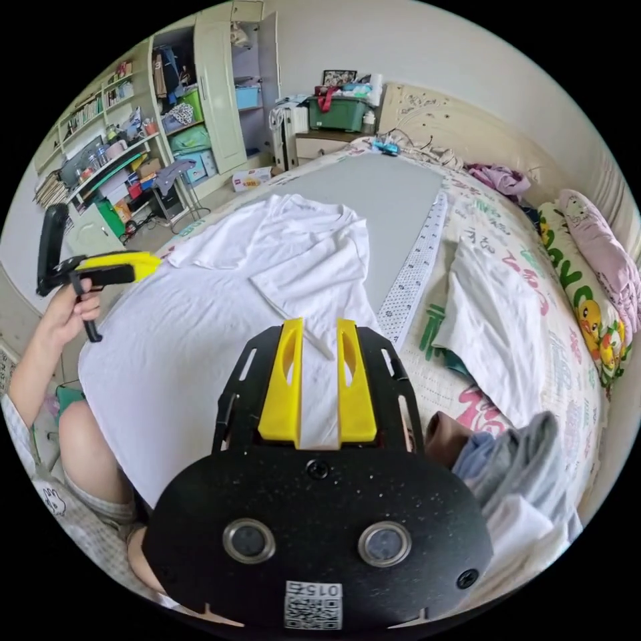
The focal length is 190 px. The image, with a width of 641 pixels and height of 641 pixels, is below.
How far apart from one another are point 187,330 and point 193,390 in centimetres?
10.2

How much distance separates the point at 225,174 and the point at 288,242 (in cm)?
216.5

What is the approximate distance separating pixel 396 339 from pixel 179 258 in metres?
0.485

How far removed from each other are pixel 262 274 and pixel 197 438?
278 mm

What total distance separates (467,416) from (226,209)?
2.494 feet

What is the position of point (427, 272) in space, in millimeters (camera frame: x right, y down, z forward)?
(211, -106, 336)

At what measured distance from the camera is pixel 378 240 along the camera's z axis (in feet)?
1.229

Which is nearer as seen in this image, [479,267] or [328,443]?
[328,443]

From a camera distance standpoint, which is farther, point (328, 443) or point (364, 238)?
point (364, 238)

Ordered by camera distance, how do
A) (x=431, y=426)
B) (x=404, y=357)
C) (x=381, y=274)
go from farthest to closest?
(x=381, y=274) > (x=404, y=357) > (x=431, y=426)

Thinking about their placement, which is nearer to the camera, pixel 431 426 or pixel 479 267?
pixel 431 426

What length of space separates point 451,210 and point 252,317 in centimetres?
71.9

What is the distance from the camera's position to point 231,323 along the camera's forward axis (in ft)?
0.894

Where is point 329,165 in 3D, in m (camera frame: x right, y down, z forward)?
(0.032, -0.702, 0.653)

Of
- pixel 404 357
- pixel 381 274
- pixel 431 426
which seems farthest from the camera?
pixel 381 274

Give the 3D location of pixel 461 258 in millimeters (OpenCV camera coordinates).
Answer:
(302, -147, 331)

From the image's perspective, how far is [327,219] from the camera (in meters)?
0.410

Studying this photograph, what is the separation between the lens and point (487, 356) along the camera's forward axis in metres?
0.238

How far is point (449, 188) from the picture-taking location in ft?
2.032

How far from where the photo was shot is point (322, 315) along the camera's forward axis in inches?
11.05

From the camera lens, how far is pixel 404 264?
341mm

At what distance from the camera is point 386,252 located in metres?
0.357

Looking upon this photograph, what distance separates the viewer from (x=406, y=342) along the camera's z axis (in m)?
0.270
